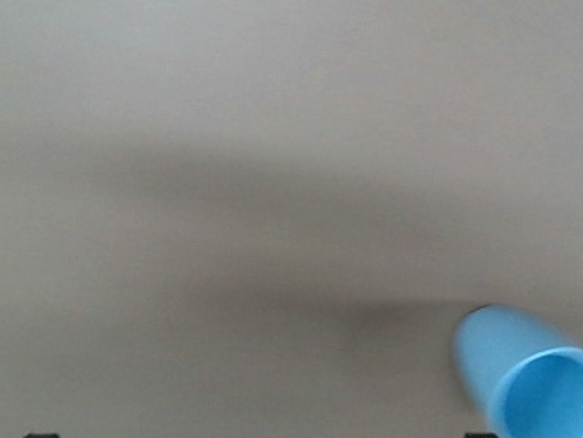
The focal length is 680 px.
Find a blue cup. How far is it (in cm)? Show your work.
Position in the image: (559, 416)
Edge pixels: (480, 410), (576, 345)
Size in pixels = √((576 - 480)² + (410 - 345)²) = 116 px
True size ≈ 7.9 cm
Distance = focal length × true size / size in pixels = 680 × 7.9 / 116 = 46.3 cm
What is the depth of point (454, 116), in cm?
48.8
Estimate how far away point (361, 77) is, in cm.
47.2
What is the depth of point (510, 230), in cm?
51.7
